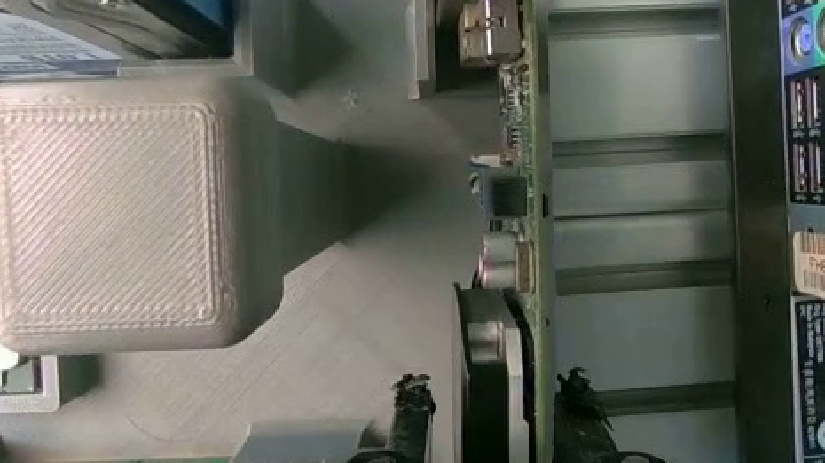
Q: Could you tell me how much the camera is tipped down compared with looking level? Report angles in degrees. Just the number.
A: 86
